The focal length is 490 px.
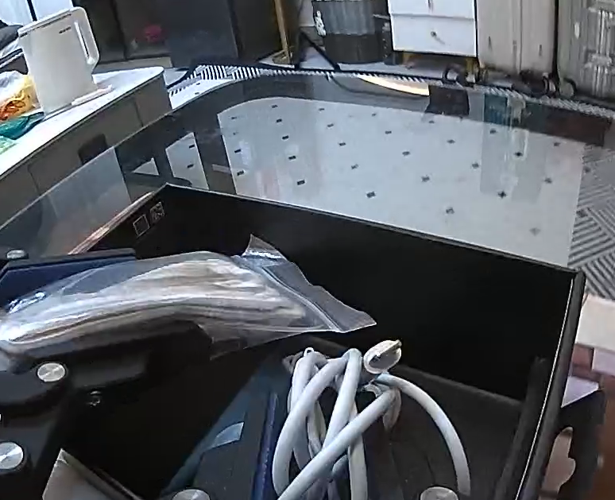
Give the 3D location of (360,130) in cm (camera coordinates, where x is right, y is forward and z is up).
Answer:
(4.8, 43.3, 10.8)

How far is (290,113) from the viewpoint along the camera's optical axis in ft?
1.626

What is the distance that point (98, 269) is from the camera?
138 mm

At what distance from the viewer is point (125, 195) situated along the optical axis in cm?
38.7

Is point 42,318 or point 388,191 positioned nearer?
point 42,318

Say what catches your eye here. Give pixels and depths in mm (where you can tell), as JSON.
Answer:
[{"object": "white kettle", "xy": [57, 54], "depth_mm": 940}, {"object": "box", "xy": [446, 287], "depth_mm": 157}, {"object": "coiled white charging cable", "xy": [352, 422]}]

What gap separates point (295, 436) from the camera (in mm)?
97

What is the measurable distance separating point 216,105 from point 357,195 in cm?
28.1

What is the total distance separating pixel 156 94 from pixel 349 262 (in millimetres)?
1035

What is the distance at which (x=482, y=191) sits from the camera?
0.329 m

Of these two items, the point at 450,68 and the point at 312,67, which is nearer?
the point at 450,68

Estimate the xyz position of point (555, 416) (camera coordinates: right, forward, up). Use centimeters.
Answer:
(5.7, 9.7, -3.7)

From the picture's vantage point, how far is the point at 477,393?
17.1 centimetres

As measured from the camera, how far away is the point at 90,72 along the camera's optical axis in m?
1.039

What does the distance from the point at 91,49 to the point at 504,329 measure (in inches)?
47.80

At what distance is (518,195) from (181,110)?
1.279ft

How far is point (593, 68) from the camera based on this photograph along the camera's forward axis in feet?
4.665

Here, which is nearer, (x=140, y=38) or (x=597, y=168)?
(x=597, y=168)
